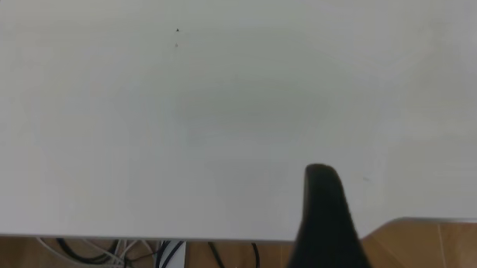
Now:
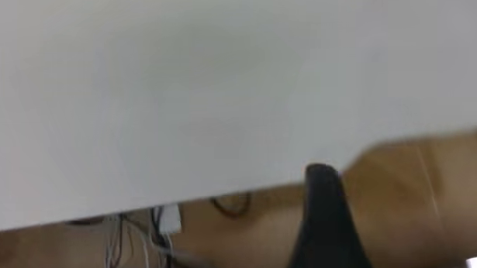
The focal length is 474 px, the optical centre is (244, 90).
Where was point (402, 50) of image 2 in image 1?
[439, 133]
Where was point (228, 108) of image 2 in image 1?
[259, 157]
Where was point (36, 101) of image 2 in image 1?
[82, 117]
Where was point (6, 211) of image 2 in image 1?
[29, 215]
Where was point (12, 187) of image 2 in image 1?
[40, 192]
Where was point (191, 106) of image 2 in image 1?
[224, 148]
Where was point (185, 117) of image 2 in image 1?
[216, 157]
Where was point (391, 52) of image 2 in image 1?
[428, 133]
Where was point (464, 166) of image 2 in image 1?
out of view
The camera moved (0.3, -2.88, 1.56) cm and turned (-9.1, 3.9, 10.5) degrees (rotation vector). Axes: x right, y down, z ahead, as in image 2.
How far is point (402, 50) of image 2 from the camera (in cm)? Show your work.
In image 1: (439, 133)
Lens distortion: small
Without the rotation = (439, 133) rotated by (9.1, -3.9, -10.5) degrees = (401, 25)
Parallax in y = 25 - 50 = -25 px
Pixels from centre = 25 - 90 = -65 px
Depth = (focal length · move down - pixels from centre · move ahead) / parallax = (474 · (-2.88) - (-65) · 1.56) / (-25) = (-1365.12 - (-101.4)) / (-25) = -1263.72 / (-25) = 50.5 cm
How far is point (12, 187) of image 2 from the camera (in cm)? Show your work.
In image 1: (40, 192)
Lens distortion: small
Without the rotation = (40, 192) rotated by (9.1, -3.9, -10.5) degrees = (22, 156)
Parallax in y = 156 - 187 = -31 px
Pixels from centre = 156 - 90 = 66 px
Depth = (focal length · move down - pixels from centre · move ahead) / parallax = (474 · (-2.88) - 66 · 1.56) / (-31) = (-1365.12 - 102.96) / (-31) = -1468.08 / (-31) = 47.4 cm
